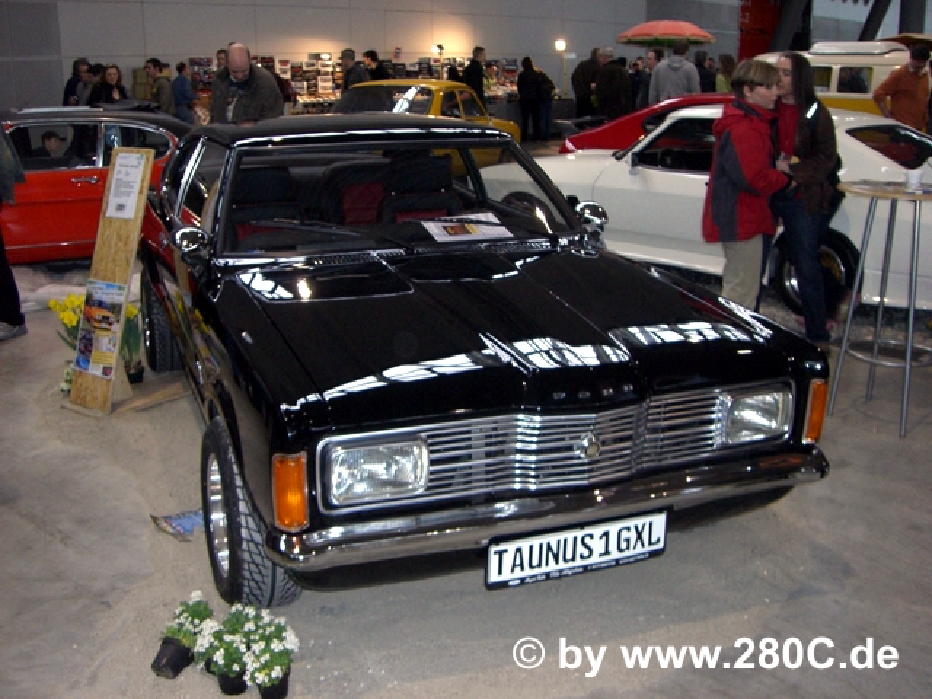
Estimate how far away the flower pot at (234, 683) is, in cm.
269.1
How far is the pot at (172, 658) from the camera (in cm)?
274.6
